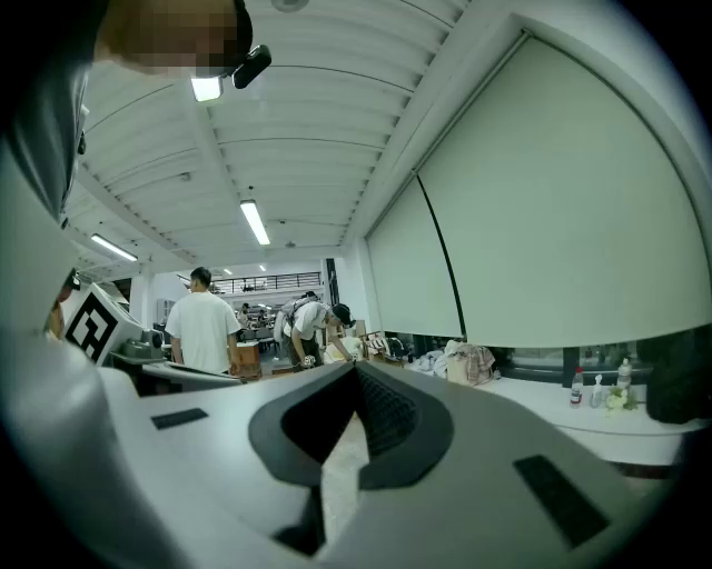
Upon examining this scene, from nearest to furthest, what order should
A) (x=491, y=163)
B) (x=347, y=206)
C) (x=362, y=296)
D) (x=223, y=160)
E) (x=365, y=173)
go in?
(x=491, y=163)
(x=223, y=160)
(x=365, y=173)
(x=347, y=206)
(x=362, y=296)

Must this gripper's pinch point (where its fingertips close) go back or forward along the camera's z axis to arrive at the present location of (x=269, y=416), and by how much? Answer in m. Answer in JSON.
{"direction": "back", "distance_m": 0.059}

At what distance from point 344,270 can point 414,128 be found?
136.31 inches

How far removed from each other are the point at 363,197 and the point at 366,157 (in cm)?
74.2

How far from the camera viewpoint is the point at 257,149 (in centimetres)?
140.1

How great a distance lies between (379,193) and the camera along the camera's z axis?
7.038ft

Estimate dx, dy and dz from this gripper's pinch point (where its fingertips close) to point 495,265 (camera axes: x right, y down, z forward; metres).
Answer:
(1.028, -0.156, 0.917)

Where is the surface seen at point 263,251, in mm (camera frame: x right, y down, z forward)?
(-2251, -663, 3727)

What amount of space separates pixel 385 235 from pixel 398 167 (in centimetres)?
109.6

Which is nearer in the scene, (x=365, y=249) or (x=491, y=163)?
(x=491, y=163)

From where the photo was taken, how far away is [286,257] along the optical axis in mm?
3898

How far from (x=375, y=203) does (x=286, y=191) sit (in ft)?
4.32

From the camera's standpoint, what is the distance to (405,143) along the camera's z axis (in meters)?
1.45

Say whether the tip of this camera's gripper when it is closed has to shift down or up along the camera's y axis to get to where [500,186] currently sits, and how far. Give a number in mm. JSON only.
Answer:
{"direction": "up", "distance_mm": 713}

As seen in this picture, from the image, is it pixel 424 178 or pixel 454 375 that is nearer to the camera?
pixel 454 375

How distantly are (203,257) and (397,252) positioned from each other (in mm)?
4401

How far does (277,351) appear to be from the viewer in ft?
14.42

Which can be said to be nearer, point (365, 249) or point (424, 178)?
point (424, 178)

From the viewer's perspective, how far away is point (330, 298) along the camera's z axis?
4.70 metres

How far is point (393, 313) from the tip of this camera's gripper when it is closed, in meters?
2.61

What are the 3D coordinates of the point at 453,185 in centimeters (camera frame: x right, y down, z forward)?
(87.6, -85.2, 127.9)

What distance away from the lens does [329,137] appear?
1495 millimetres

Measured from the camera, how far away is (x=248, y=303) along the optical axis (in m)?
4.40

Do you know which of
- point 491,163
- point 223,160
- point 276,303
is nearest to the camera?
point 491,163

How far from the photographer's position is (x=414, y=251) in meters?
1.97

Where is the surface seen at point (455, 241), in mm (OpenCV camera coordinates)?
(895, -338, 1370)

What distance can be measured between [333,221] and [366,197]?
0.98 meters
